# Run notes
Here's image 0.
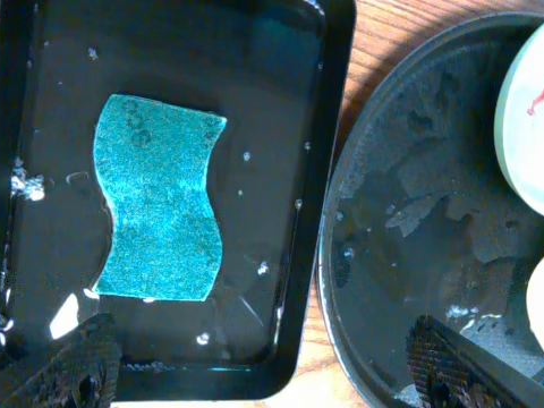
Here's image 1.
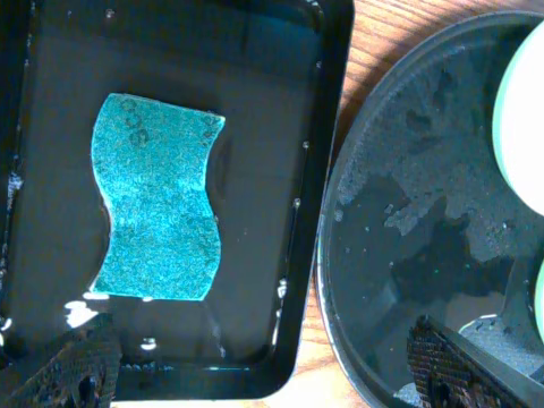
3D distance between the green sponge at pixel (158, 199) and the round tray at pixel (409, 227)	192 mm.
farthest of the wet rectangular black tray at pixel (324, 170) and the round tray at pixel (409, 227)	The round tray.
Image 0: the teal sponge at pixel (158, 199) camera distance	236 mm.
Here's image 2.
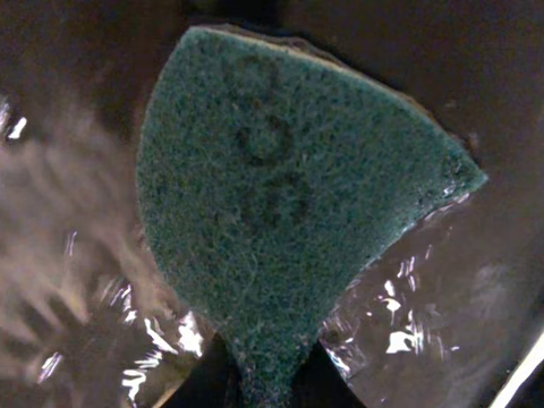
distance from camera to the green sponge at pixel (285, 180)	65 mm.
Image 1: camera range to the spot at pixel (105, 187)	226 mm.
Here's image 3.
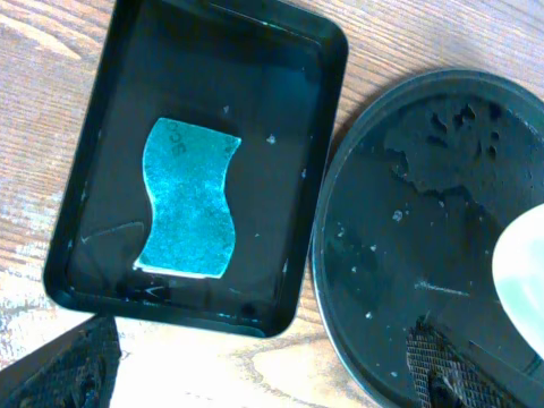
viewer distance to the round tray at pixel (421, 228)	369 mm.
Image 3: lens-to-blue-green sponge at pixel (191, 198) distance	300 mm.
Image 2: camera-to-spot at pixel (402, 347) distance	110 mm.
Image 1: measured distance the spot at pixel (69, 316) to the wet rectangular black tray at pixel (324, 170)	190 mm.
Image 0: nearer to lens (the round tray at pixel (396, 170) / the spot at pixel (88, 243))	The spot at pixel (88, 243).
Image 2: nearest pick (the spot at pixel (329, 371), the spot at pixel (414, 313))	The spot at pixel (329, 371).
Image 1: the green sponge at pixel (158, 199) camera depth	235 mm.
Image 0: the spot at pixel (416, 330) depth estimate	95 mm.
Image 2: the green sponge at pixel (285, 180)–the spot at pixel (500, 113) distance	54 mm.
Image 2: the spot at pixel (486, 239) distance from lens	96 mm.
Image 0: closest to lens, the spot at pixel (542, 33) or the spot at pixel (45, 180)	The spot at pixel (45, 180).
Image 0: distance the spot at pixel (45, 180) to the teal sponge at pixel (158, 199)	66 mm.
